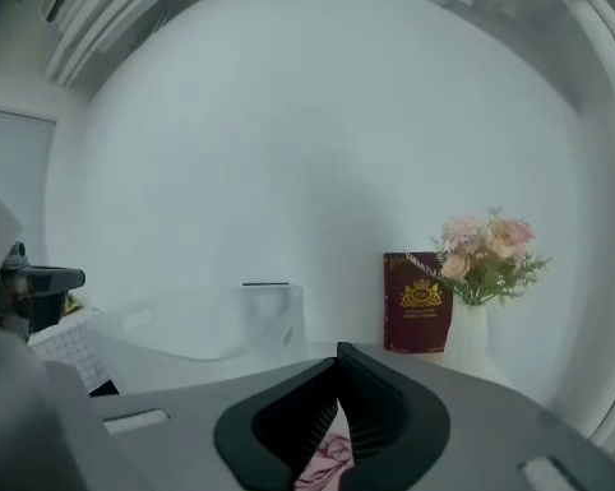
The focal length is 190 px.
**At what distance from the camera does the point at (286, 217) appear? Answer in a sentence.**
Its depth is about 54.0 cm.

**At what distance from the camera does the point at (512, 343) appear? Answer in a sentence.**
Its depth is about 36.4 cm.

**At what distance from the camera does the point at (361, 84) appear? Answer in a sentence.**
Its depth is about 45.1 cm.

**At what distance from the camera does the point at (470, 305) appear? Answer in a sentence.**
Its depth is about 22.8 cm.

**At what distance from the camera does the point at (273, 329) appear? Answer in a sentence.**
Its depth is about 56.9 cm.

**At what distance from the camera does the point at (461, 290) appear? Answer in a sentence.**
Its depth is about 22.9 cm.

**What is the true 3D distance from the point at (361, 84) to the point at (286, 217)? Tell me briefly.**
About 43.8 cm.

